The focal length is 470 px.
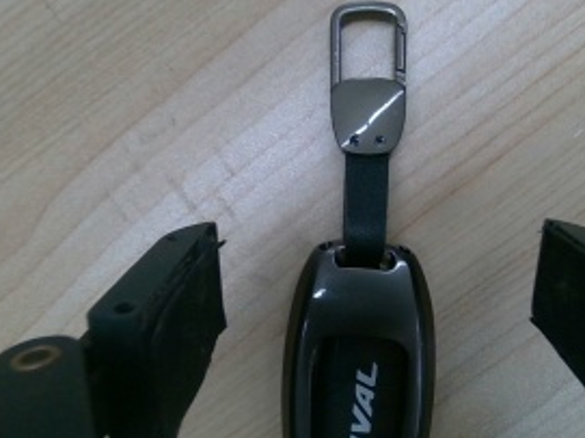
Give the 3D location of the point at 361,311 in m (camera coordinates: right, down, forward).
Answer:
(0.018, 0.024, 0.120)

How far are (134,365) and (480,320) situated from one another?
10.2 cm

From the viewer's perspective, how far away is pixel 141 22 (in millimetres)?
141

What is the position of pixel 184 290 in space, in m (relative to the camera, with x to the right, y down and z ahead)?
(-0.018, 0.012, 0.081)

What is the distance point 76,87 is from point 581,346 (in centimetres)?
14.7

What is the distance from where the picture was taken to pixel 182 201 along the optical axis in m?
0.143

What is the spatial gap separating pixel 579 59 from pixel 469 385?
10.0 cm

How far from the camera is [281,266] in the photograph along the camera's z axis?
5.53 inches

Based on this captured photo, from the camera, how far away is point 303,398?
12.5 centimetres

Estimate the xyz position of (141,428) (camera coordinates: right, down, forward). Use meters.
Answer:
(-0.023, 0.032, 0.072)

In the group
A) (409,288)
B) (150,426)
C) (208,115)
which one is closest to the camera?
(150,426)

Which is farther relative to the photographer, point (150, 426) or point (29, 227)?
point (29, 227)

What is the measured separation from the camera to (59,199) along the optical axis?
0.485 feet

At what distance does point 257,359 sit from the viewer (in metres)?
0.143

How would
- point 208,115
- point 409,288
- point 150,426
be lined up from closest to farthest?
1. point 150,426
2. point 409,288
3. point 208,115

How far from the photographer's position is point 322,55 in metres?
0.135

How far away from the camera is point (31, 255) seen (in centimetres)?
15.0

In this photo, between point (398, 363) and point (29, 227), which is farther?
point (29, 227)

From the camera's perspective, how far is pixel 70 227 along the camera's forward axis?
0.148 m

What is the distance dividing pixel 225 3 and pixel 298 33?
0.023 metres

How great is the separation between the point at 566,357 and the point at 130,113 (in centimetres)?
12.9

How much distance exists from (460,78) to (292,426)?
4.22 inches

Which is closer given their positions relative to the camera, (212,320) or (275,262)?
(212,320)
